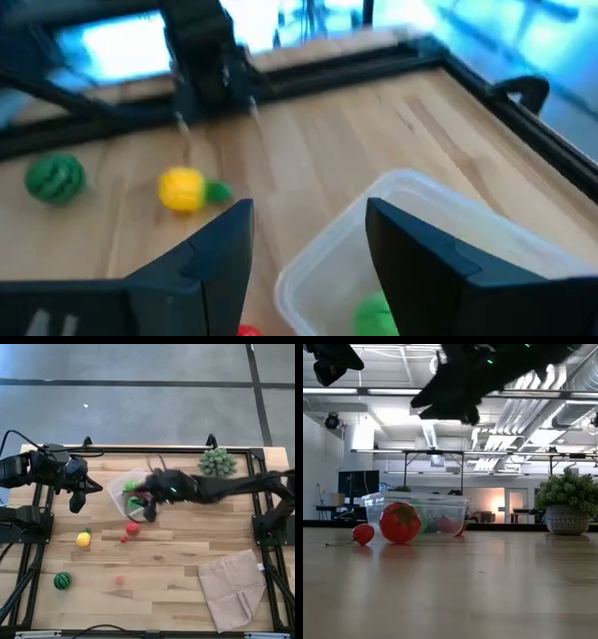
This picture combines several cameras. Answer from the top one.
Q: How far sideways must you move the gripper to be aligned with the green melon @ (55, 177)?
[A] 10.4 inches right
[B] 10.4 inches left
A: [B] 10.4 inches left
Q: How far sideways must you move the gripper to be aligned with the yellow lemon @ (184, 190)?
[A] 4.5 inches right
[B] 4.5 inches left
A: [B] 4.5 inches left
